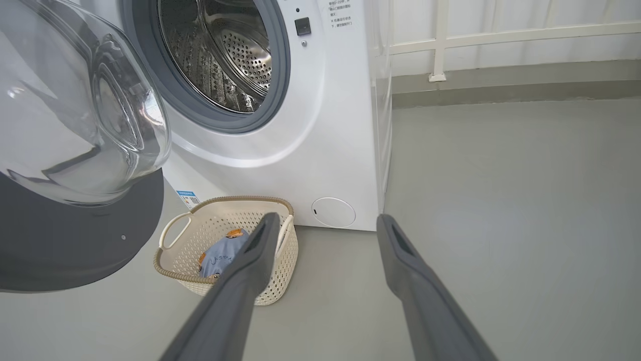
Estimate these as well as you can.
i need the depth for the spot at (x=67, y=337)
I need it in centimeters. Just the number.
55.0
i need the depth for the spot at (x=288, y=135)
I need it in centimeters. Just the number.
49.6
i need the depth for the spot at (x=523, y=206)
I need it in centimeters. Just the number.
57.9
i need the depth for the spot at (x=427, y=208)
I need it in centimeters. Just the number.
64.1
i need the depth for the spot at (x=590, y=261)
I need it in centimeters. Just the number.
44.6
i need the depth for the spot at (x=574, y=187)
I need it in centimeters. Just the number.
58.9
